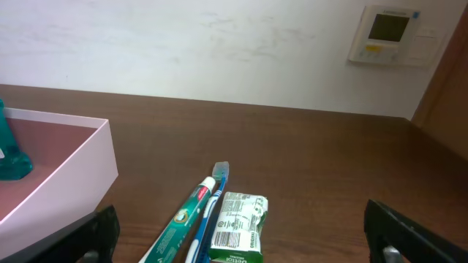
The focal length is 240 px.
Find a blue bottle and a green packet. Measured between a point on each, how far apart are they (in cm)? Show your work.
Blue bottle: at (15, 161), depth ≈ 30.7 cm
Green packet: at (235, 248), depth ≈ 23.2 cm
Difference across the image ≈ 29.6 cm
Depth difference = 30.7 − 23.2 = 7.5 cm
Straight-line distance = √(difference across the image² + depth difference²) = √(29.6² + 7.5²) = 30.5 cm
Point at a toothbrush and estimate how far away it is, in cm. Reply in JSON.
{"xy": [220, 174], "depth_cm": 35.2}
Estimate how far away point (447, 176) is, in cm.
44.7
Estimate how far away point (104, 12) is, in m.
0.51
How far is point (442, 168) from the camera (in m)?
0.47
